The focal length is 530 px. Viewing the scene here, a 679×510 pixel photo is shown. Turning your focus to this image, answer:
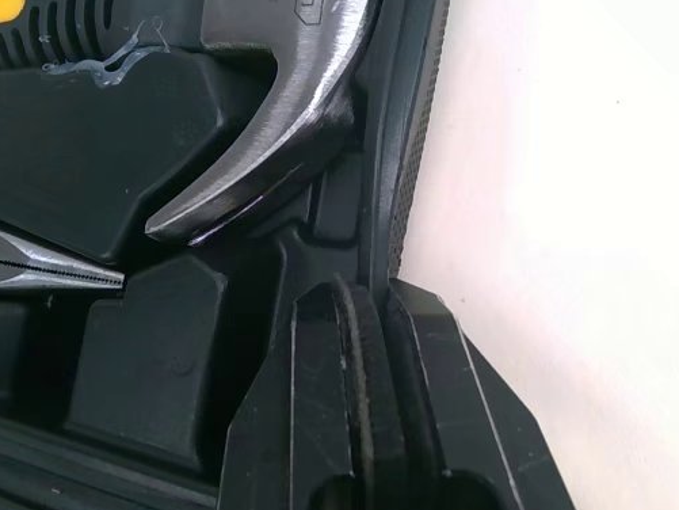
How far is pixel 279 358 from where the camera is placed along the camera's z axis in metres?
0.07

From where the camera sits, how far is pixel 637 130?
0.11m

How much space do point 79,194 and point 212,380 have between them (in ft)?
0.17

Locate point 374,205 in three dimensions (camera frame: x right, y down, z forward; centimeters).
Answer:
(0.6, -0.8, 9.0)

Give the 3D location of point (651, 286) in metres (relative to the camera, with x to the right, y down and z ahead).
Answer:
(0.059, 0.006, 0.101)

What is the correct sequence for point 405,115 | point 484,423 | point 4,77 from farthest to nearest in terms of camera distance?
point 4,77
point 405,115
point 484,423

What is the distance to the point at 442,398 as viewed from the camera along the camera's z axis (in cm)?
6.4

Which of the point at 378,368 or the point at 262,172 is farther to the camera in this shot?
the point at 262,172

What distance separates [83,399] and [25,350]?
0.081ft

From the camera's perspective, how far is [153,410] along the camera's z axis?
9.7 centimetres

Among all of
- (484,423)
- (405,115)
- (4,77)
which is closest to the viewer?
(484,423)

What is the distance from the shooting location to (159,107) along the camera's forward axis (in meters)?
0.10

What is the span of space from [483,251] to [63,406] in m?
0.09

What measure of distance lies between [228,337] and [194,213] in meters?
0.02

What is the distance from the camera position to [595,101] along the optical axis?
4.29 inches

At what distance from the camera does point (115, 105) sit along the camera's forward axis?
0.11 meters

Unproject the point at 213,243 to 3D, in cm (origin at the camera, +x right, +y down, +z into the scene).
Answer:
(-2.5, -0.2, 10.7)

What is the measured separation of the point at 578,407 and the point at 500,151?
53mm

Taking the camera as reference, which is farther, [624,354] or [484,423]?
[624,354]

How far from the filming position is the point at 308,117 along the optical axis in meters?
0.10

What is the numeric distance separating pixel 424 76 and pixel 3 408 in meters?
0.11

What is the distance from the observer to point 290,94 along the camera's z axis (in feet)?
0.31

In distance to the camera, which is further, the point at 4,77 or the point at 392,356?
the point at 4,77
